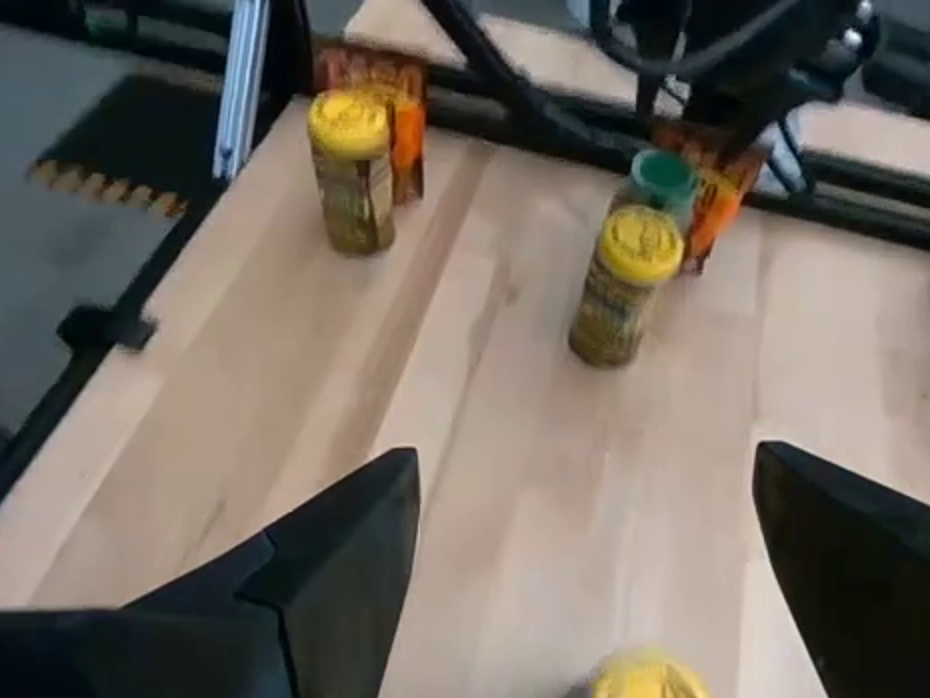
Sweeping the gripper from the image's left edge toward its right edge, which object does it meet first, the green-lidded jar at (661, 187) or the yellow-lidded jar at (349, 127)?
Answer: the yellow-lidded jar
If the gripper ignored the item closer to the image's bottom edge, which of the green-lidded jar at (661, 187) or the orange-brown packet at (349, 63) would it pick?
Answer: the orange-brown packet
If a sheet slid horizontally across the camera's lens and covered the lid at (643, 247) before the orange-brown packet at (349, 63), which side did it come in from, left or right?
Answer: right
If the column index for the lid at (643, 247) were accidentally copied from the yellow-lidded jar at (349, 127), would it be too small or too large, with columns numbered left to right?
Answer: too small
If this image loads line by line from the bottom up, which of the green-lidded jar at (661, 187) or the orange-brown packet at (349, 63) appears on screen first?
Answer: the green-lidded jar
